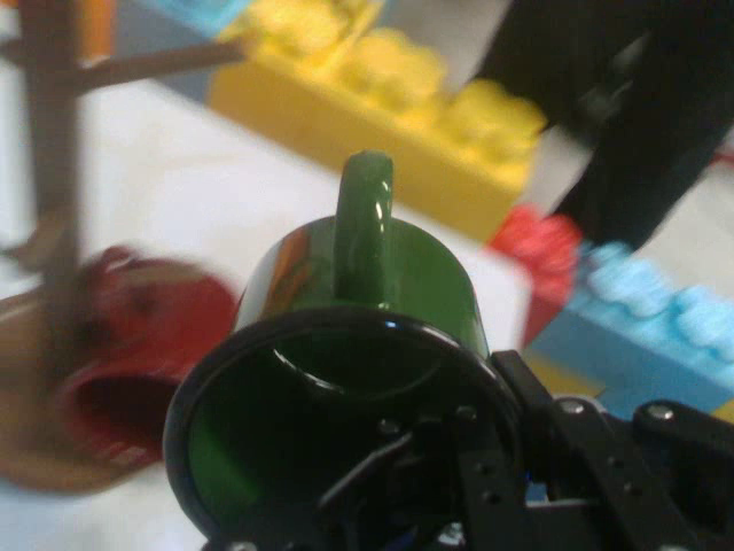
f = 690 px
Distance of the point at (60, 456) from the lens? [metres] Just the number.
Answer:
0.401
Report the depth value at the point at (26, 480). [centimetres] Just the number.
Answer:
39.4
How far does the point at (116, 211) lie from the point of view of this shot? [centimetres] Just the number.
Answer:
52.5
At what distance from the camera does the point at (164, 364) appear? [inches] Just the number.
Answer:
13.1
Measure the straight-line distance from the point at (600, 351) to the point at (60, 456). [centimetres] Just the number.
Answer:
81.1
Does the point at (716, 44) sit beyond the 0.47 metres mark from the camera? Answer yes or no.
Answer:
yes
